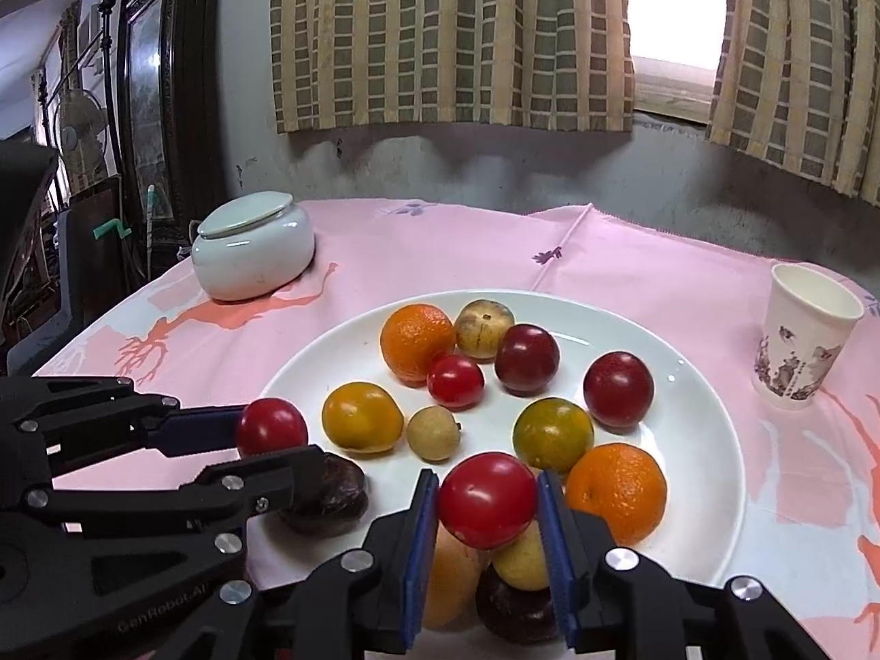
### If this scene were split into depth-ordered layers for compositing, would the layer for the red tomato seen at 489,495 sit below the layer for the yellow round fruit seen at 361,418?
no

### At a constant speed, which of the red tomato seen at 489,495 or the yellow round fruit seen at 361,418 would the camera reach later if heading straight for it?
the yellow round fruit

